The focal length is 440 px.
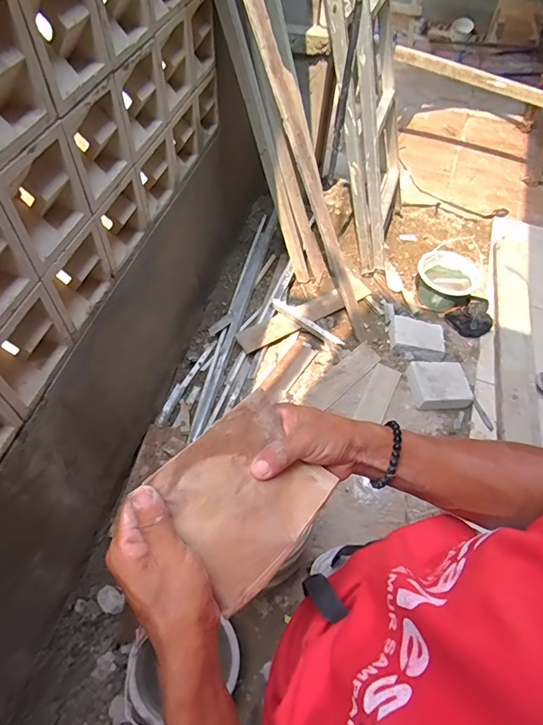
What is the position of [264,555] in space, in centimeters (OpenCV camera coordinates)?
(-0.6, 15.8, 36.1)

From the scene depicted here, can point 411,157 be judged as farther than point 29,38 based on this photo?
Yes

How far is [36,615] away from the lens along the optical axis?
1.051m

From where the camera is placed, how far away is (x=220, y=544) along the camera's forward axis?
13.74 inches

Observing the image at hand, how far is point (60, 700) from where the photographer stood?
1.075m

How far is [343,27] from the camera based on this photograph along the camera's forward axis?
1.311m

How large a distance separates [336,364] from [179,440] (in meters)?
0.616

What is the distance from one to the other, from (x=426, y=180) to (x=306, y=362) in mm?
1418

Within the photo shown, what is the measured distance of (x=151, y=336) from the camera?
1.399 meters

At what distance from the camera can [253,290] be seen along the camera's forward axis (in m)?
1.828

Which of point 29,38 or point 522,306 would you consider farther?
point 522,306

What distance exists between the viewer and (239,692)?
1080mm

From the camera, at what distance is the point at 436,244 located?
6.667ft

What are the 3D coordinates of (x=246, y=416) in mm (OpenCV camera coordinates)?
(-22, 47, 384)

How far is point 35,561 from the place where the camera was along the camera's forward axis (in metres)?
1.003

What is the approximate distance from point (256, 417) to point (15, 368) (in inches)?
25.91

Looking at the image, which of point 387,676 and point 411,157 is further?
point 411,157

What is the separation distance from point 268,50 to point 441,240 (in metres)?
1.288

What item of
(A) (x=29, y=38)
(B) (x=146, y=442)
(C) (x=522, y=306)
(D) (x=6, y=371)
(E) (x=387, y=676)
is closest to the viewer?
(E) (x=387, y=676)

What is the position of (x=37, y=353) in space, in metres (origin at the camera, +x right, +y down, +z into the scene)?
(-0.468, -0.017, 0.884)

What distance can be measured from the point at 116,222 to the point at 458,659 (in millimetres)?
1055

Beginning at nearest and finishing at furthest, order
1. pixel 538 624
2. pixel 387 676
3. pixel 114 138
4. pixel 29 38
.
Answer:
pixel 538 624 → pixel 387 676 → pixel 29 38 → pixel 114 138

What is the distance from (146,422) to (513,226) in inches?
70.45
